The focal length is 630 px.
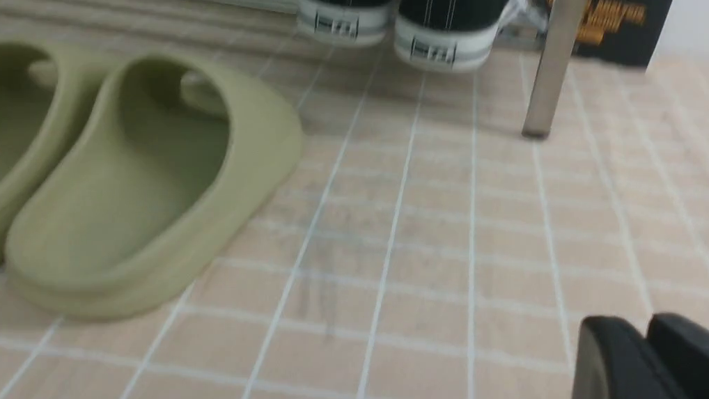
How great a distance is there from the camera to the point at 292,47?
2.099 ft

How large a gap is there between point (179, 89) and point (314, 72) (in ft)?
0.61

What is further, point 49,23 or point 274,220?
point 49,23

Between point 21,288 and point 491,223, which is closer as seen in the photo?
point 21,288

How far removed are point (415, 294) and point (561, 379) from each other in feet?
0.28

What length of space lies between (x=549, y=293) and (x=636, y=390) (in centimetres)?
27.8

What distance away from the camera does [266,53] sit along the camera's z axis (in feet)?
2.05

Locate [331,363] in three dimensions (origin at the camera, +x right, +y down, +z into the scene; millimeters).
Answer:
(-11, 78, 297)

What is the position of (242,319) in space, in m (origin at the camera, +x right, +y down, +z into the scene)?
(-0.057, 0.060, 0.318)

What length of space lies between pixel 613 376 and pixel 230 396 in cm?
22.0

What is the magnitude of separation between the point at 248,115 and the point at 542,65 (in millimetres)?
248

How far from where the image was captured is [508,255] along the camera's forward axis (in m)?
0.38

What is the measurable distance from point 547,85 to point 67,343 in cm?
38.9

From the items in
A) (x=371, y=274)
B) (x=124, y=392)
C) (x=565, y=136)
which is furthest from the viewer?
(x=565, y=136)

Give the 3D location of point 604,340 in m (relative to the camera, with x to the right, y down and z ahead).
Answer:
(0.041, 0.023, 0.102)

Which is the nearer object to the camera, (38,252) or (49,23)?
(38,252)

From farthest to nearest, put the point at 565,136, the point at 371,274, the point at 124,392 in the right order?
1. the point at 565,136
2. the point at 371,274
3. the point at 124,392

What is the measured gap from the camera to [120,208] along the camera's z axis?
0.36 m

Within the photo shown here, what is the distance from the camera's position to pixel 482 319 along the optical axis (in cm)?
32.9

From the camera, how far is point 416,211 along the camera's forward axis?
41.2 cm

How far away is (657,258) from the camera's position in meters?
0.39

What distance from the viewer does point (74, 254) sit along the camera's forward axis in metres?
0.32

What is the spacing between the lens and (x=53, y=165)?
35.9 cm
